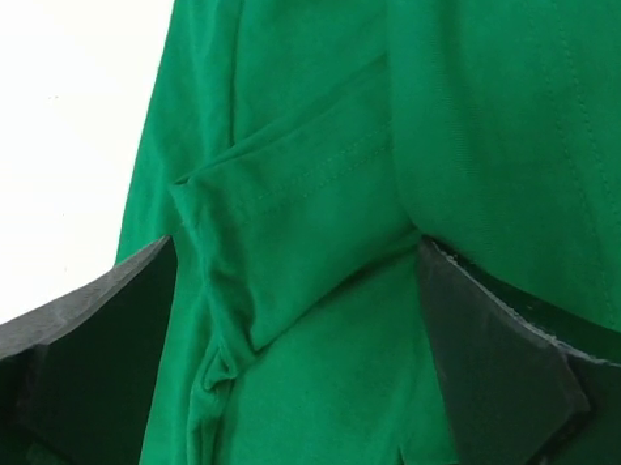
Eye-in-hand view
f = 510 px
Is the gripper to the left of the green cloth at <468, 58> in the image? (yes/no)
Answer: Yes
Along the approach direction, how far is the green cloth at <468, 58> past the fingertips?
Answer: 28 millimetres
